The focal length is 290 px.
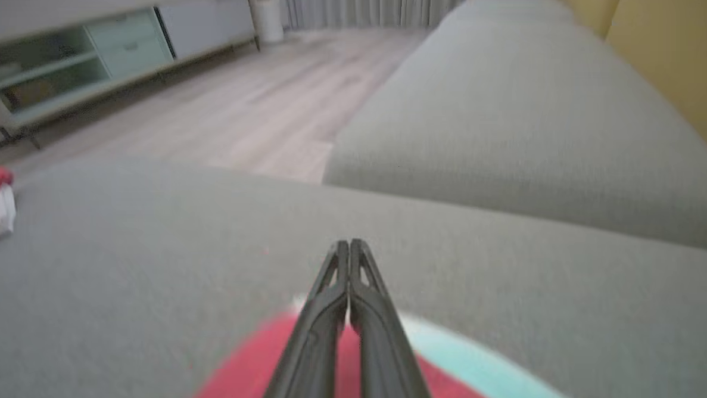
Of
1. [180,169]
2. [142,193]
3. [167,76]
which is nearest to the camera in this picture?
[142,193]

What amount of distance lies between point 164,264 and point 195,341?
3.39 inches

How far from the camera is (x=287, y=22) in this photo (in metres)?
3.577

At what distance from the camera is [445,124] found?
45.4 centimetres

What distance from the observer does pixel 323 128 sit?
1349 mm

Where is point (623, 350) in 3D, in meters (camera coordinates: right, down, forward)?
(0.153, 0.085, 0.156)

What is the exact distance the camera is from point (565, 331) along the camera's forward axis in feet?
0.547

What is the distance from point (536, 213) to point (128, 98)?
8.273 ft

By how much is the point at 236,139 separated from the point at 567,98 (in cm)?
121.1

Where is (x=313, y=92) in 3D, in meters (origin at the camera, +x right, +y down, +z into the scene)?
(-0.232, -0.611, 1.745)

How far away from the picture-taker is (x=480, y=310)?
180 mm

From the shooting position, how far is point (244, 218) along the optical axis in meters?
0.274

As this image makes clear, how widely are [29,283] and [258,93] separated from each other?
178.2cm

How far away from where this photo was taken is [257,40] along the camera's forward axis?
2747 millimetres

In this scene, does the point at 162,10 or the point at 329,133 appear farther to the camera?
the point at 162,10

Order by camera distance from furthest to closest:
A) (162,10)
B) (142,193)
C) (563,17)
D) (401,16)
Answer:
(401,16)
(162,10)
(563,17)
(142,193)

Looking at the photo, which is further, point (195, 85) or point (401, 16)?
point (401, 16)

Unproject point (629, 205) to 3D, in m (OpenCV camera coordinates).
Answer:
(0.318, 0.008, 0.336)

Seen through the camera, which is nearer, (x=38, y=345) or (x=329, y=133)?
(x=38, y=345)

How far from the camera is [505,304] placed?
0.602ft

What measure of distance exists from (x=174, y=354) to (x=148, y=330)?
30mm

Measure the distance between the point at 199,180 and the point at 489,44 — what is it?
0.786m

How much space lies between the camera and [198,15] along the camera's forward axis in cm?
212.6
